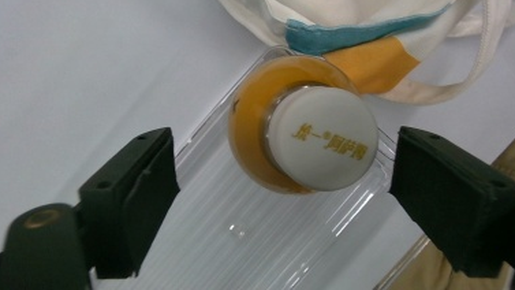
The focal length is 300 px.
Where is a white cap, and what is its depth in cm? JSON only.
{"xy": [321, 138], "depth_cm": 8.3}
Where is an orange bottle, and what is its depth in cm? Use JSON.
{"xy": [276, 122], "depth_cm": 8.5}
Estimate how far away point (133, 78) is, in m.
0.243
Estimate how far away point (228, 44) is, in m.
0.246
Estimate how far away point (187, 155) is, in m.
0.250
